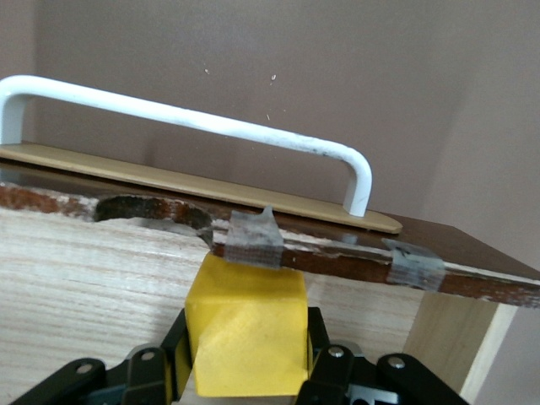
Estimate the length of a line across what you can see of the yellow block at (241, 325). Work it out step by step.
Physical span ≈ 5.0 cm
Endpoints: (186, 325), (307, 325)
Span in pixels = 307 − 186 = 121 px
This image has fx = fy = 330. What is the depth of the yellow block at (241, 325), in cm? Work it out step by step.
Distance from the camera = focal length × physical span / span in pixels = 330 × 5.0 / 121 = 13.6 cm
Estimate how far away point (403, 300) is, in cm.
20.1
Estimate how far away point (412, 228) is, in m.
0.169
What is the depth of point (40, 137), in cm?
27.3
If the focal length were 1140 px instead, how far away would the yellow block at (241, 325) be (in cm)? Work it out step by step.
Distance from the camera = focal length × physical span / span in pixels = 1140 × 5.0 / 121 = 47.1 cm
